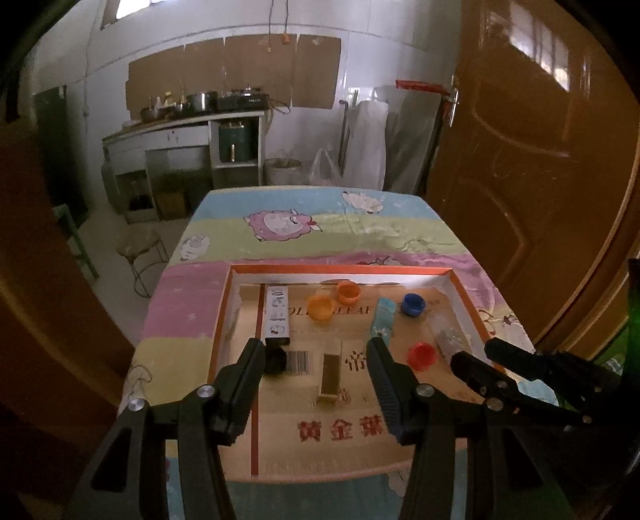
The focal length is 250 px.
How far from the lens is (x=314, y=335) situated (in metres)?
0.255

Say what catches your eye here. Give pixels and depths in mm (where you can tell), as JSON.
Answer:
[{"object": "sheep-patterned cloth", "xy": [340, 228], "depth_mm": 420}, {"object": "brown box", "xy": [330, 374], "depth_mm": 205}, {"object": "shallow cardboard tray", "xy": [340, 269], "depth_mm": 301}, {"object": "long white box", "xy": [277, 314], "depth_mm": 256}, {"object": "metal stool", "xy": [140, 248], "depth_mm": 931}, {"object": "brown door", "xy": [540, 180]}]

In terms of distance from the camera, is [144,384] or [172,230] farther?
[172,230]

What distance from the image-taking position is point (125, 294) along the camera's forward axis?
1.049 m

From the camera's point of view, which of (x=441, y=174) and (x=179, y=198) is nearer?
(x=441, y=174)

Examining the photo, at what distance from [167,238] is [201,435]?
5.582 feet

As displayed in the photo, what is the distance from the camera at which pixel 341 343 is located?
0.250 metres

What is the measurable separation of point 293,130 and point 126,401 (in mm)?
2003

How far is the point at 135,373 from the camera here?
0.191 metres

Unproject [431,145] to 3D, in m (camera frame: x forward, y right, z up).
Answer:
(0.984, 0.556, 0.658)

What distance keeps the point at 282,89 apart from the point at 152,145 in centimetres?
105.2

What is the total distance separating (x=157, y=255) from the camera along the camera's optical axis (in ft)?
4.191

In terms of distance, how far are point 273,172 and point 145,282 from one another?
3.662 feet

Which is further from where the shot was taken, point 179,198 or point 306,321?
point 179,198

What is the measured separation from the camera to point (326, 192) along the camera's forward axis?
0.529m

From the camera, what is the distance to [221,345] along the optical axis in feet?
0.727

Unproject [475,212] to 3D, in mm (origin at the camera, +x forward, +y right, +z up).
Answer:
(710, 555, 235)

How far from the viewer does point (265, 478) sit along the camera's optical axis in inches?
5.05
